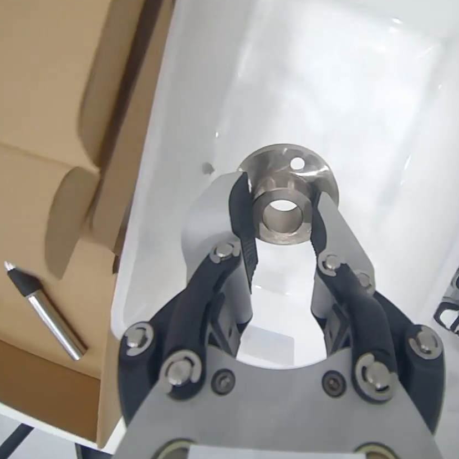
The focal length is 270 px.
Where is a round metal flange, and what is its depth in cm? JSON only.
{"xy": [283, 173], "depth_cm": 13.8}
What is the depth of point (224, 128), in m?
0.239
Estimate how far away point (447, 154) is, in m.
0.230
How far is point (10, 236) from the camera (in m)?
0.139
